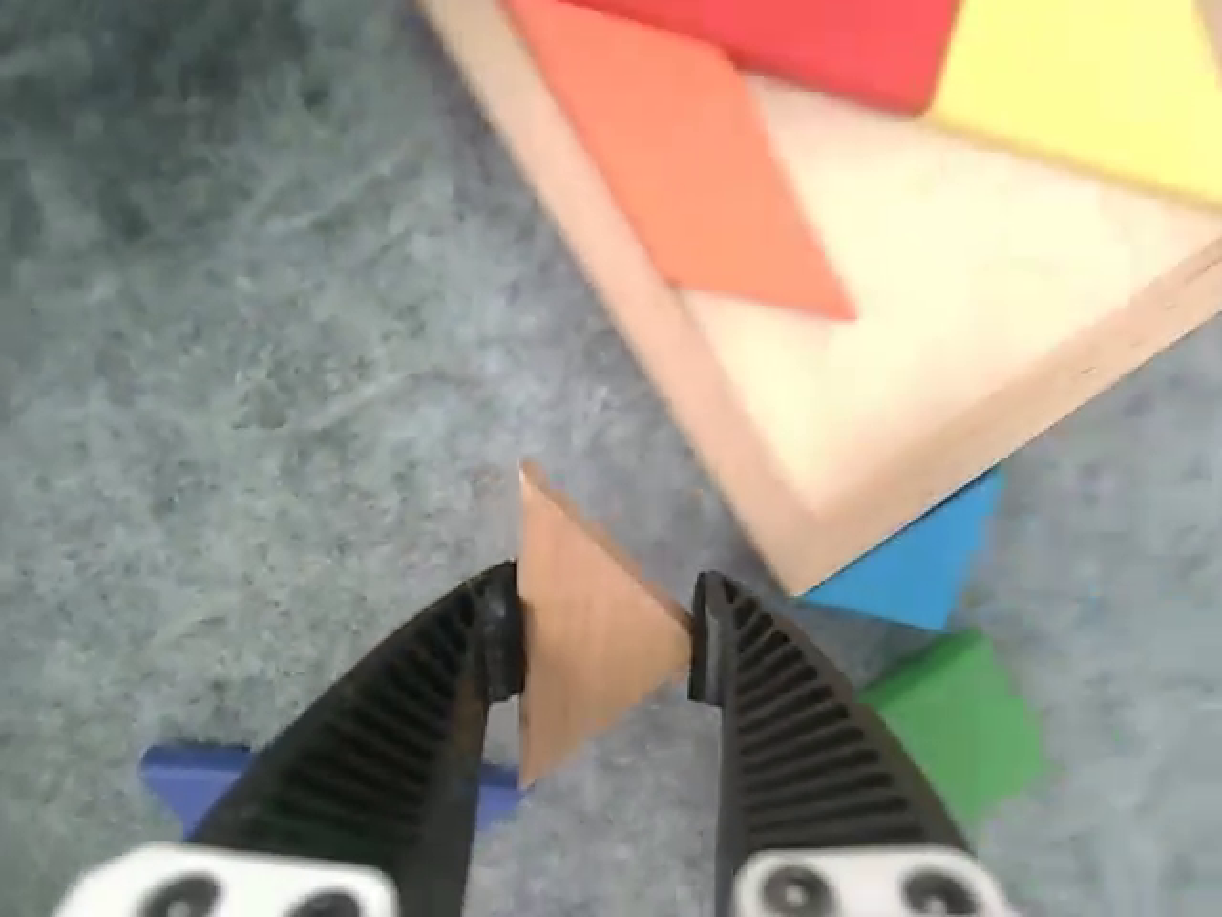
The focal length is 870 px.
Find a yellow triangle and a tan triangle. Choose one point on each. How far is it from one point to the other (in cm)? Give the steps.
Yellow triangle: at (1104, 86), depth ≈ 14.9 cm
Tan triangle: at (608, 639), depth ≈ 12.2 cm
Difference in the image plane ≈ 12.3 cm
Depth difference = 14.9 - 12.2 = 2.7 cm
Distance = √(difference in the image plane² + depth difference²) = √(12.3² + 2.7²) = 12.6 cm
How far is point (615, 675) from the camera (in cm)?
12.3
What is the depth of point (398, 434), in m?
0.145
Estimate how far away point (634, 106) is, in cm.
13.6
